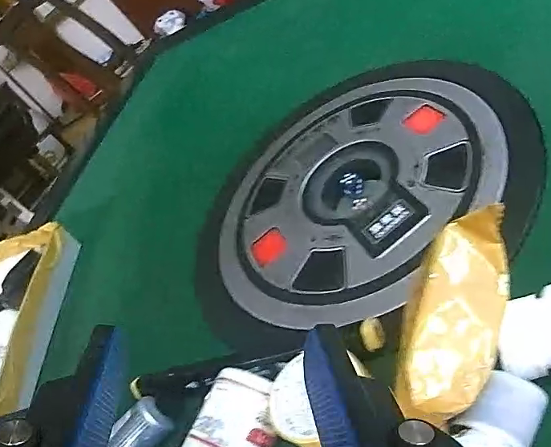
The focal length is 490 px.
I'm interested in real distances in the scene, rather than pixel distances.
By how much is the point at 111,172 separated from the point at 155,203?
0.436 ft

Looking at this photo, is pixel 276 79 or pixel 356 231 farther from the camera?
pixel 276 79

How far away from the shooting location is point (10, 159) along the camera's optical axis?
5.354 ft

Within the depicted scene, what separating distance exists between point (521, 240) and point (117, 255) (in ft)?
0.963

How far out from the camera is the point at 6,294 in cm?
39.1

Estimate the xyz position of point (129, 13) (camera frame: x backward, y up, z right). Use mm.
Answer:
(-2283, 1078, -719)

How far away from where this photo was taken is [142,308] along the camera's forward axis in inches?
12.20

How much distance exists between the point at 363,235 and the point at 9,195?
1.971 metres

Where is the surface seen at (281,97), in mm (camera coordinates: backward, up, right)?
(-388, 101, 6)

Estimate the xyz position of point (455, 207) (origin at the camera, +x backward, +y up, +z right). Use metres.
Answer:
(-0.221, 0.007, 0.085)

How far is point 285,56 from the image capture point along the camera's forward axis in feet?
1.421

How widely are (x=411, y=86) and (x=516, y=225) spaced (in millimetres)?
134

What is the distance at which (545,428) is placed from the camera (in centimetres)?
14.0

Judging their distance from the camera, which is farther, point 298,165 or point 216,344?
point 298,165

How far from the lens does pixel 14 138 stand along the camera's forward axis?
1.650m

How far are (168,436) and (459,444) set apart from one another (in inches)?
7.29

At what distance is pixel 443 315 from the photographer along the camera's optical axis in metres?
0.138

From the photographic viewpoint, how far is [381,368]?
0.192 m

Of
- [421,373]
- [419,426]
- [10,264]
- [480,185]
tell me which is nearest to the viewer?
[419,426]

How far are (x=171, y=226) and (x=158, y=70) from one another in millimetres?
362

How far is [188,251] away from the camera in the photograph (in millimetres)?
323

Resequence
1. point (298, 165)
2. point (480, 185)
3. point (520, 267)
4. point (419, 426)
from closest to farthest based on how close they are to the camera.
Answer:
point (419, 426), point (520, 267), point (480, 185), point (298, 165)
